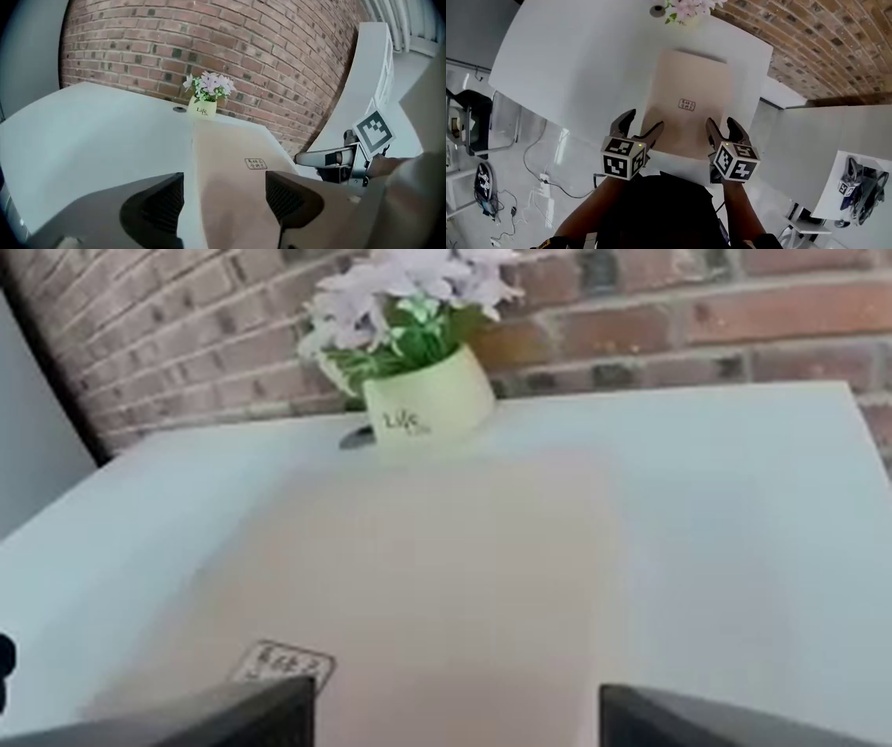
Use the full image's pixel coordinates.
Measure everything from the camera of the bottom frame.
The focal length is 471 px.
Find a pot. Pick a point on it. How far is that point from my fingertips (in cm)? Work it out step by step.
Where the fingertips would meet: at (421, 678), depth ≈ 10.7 cm
Pot: at (425, 400), depth ≈ 42.6 cm
Ahead = object depth − fingertip depth = 42.6 − 10.7 = 31.9 cm
Right of the fingertips ≈ -1.6 cm
Down from the fingertips ≈ -10.4 cm
Straight-line distance = √(ahead² + right² + down²) = √(31.9² + (-1.6)² + (-10.4)²) = 33.6 cm
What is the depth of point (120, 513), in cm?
59.2
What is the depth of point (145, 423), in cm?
97.4
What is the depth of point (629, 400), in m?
0.412
